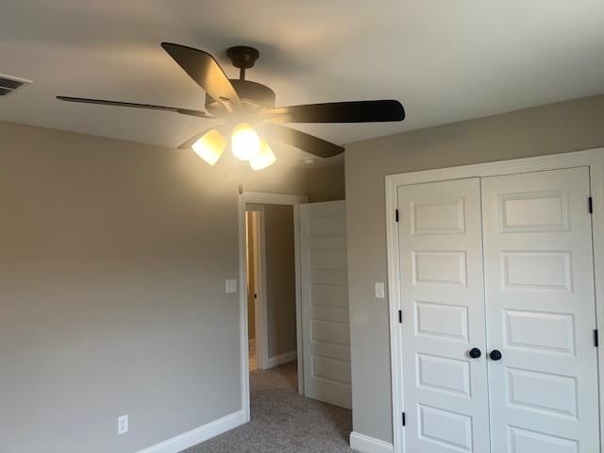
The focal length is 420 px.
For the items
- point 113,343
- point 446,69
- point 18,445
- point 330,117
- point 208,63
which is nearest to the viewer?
point 208,63

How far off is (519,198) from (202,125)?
199cm

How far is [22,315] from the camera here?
2463 millimetres

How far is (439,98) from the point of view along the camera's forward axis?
2.25 meters

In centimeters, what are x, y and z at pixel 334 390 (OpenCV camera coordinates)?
(31, 156, 399)

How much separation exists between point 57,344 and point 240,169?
6.55 ft

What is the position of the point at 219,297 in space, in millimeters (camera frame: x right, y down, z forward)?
(-690, 595, 3486)

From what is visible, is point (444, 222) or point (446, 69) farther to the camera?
point (444, 222)

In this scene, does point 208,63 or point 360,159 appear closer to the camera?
point 208,63

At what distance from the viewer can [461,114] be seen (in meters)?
2.54

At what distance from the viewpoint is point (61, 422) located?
259 cm

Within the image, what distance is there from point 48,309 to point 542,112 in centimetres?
316

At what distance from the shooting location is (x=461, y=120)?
267 centimetres

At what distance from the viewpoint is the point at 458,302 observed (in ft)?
8.87

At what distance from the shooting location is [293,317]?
5.48 metres

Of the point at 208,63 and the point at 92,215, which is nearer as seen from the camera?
the point at 208,63

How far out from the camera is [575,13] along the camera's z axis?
1.42m

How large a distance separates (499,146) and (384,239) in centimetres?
97

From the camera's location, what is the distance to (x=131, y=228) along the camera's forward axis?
2967mm

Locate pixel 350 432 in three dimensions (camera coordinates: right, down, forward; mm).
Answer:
(393, 1668, 3377)

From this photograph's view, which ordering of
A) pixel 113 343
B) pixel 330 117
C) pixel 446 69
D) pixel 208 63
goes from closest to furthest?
pixel 208 63, pixel 330 117, pixel 446 69, pixel 113 343

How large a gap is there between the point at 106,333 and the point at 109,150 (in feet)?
4.09

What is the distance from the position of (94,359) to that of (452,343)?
2.35 m
